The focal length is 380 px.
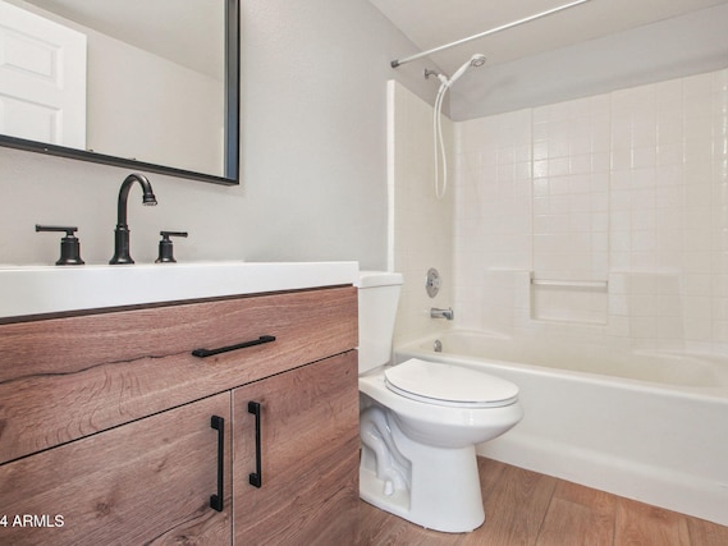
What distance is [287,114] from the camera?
144 centimetres

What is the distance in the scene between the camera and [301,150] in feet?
4.93

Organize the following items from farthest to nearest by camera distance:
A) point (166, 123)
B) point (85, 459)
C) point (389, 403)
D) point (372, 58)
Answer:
point (372, 58) → point (389, 403) → point (166, 123) → point (85, 459)

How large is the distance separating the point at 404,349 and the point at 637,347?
1289 millimetres

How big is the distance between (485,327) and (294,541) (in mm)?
1928

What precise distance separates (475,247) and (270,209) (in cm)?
161

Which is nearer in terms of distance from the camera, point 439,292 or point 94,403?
point 94,403

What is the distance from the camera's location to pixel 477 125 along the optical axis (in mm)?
2548

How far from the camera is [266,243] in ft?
4.48

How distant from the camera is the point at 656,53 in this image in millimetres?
2009

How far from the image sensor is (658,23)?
6.54 ft

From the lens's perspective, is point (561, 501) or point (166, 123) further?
point (561, 501)

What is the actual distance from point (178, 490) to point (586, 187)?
94.6 inches

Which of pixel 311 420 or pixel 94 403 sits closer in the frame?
pixel 94 403

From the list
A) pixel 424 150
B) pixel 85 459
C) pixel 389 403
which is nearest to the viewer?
pixel 85 459

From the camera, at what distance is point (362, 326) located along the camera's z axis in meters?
1.36

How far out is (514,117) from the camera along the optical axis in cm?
241

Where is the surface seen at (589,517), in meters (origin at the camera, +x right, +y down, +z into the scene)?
(0.79, 0.86, 1.31)

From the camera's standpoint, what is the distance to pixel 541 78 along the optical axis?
2345 millimetres

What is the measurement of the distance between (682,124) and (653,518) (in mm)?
1884

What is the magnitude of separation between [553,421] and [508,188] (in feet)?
4.83

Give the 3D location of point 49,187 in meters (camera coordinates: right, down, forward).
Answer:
(-0.70, -0.19, 0.88)

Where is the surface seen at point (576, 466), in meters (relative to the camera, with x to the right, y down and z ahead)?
(0.86, 0.78, 1.51)
